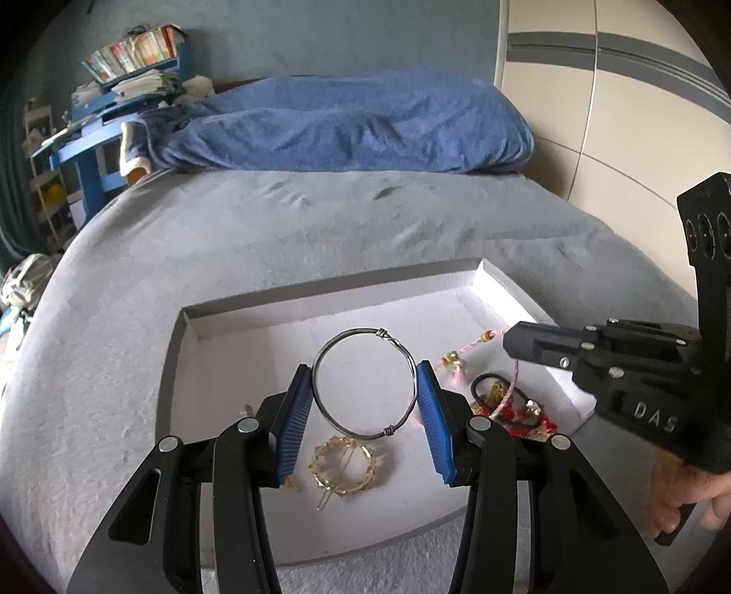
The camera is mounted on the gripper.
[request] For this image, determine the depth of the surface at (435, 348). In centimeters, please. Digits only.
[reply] 22.3
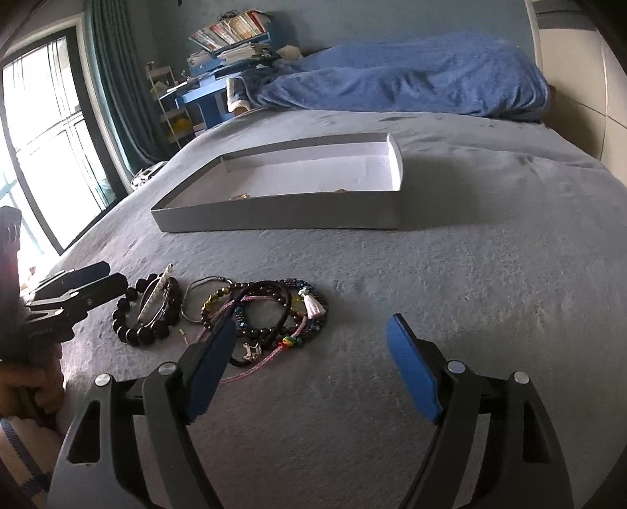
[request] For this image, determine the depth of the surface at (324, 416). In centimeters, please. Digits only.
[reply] 10.1
